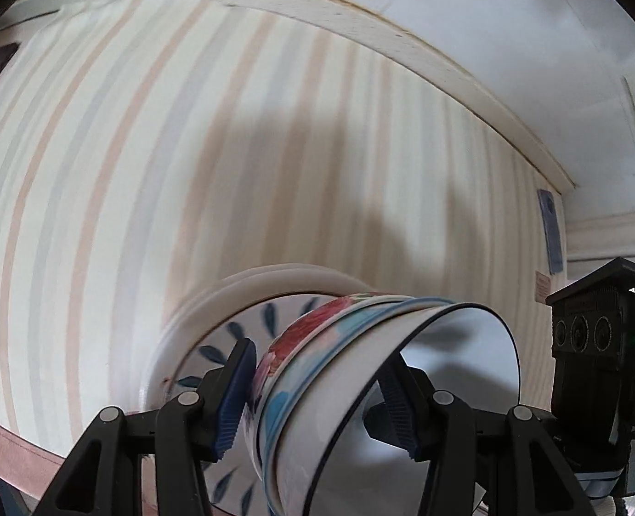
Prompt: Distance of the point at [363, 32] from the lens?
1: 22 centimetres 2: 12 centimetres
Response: 1

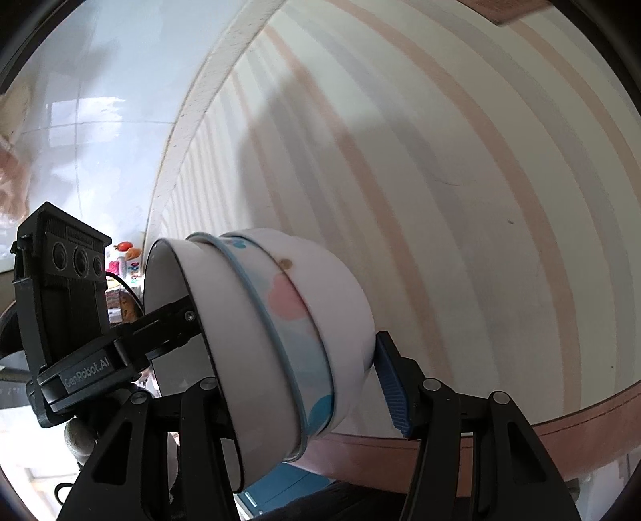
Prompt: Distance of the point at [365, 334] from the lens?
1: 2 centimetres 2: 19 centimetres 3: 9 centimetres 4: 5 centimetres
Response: 3

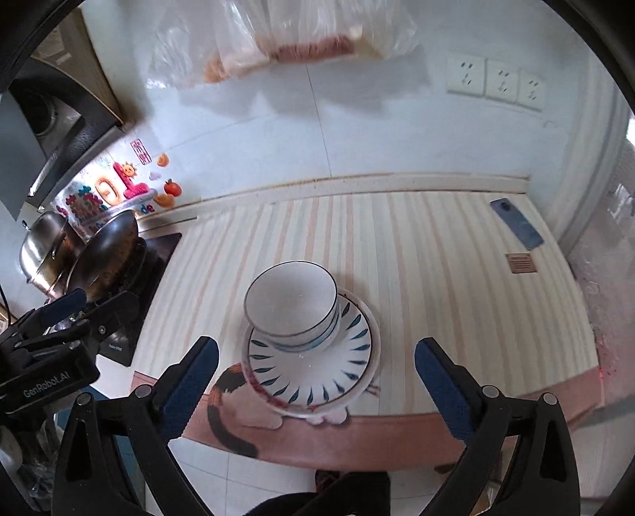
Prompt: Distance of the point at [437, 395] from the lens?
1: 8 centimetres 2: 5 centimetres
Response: 1

